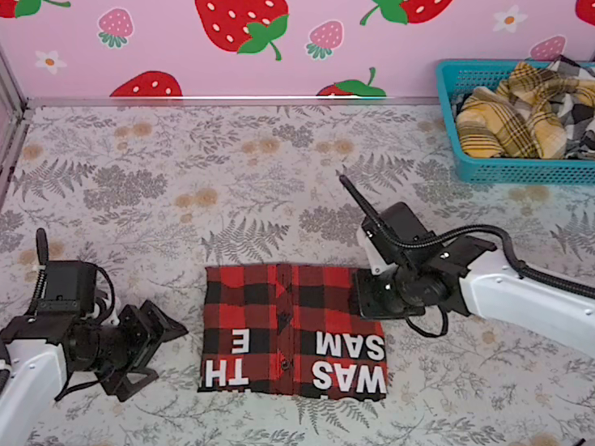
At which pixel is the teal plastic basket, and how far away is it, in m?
(455, 78), 1.174 m
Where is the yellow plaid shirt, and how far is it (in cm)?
(567, 109), 107.0 cm
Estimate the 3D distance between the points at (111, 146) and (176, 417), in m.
0.533
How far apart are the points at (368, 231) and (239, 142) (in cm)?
48.7
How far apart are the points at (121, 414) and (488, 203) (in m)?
0.714
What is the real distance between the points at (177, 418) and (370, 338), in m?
0.300
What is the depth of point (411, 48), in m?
1.171
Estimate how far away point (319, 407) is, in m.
0.845
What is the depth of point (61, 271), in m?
0.705
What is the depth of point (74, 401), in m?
0.856
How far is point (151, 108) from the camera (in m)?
1.230
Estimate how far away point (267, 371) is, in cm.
84.2
